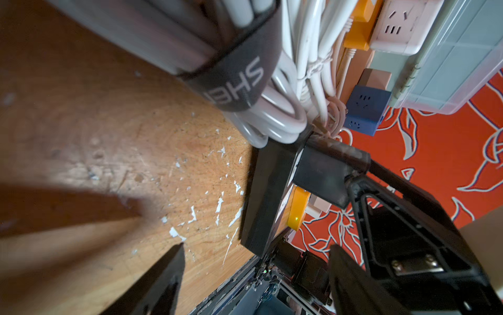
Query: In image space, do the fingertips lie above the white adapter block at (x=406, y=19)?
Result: No.
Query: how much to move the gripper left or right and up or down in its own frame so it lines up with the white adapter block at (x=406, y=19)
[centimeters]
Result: To center the white adapter block at (x=406, y=19) on the tool axis, the gripper moves 18.3 centimeters to the right and 12.7 centimeters up.
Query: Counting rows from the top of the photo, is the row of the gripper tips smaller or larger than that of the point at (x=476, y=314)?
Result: The row number is smaller for the gripper tips.
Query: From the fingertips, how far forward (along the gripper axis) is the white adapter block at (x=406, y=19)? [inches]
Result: Only counting the approach direction, the white adapter block at (x=406, y=19) is forward of the fingertip plane by 7.6 inches.
